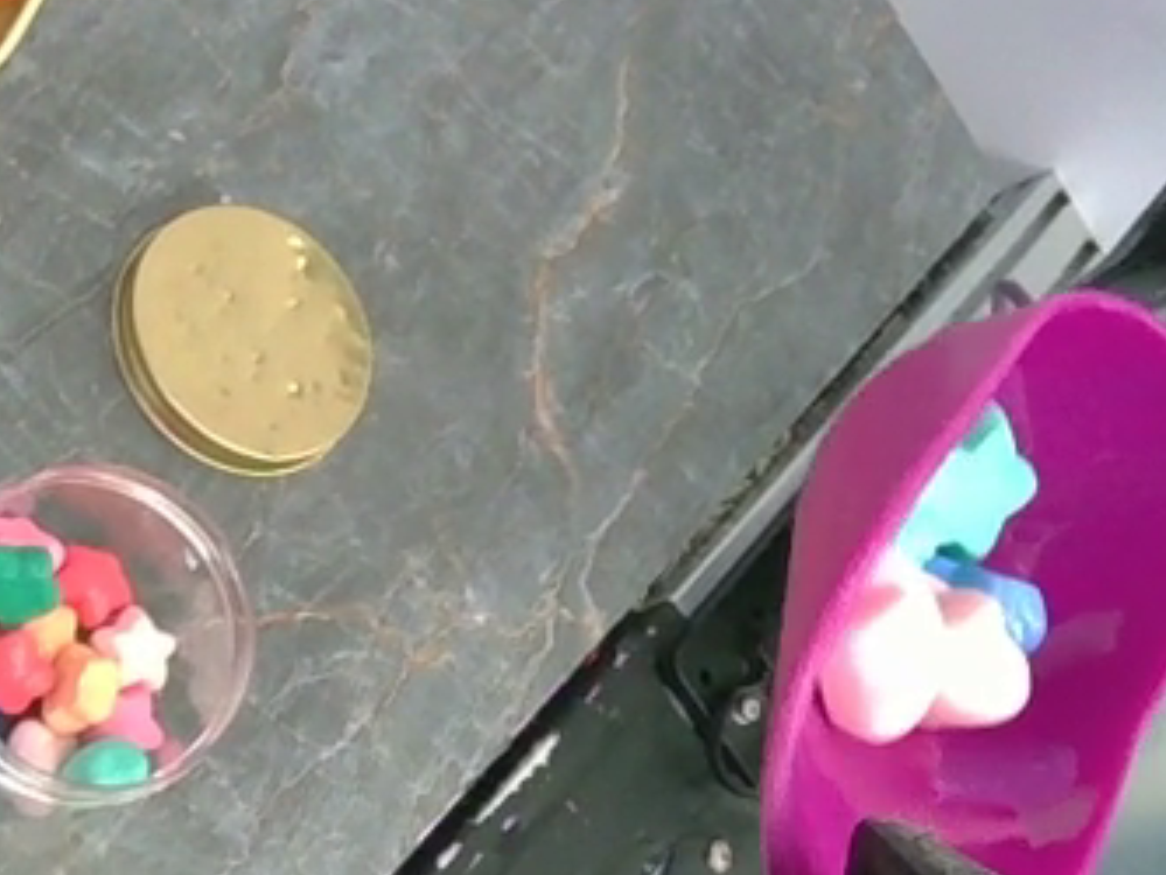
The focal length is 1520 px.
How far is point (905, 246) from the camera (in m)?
0.68
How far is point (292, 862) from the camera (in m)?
0.45
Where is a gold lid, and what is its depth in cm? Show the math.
Location: (246, 341)
Endpoints: (182, 217), (306, 465)
Apparent size = sqrt((306 - 182)^2 + (465 - 217)^2) = 277 px
Physical size: about 8.2 cm
Depth = focal length * physical size / apparent size = 1520 * 8.2 / 277 = 45.0 cm
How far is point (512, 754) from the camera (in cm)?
50.8
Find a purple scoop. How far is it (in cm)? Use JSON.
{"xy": [1090, 376], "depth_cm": 20.7}
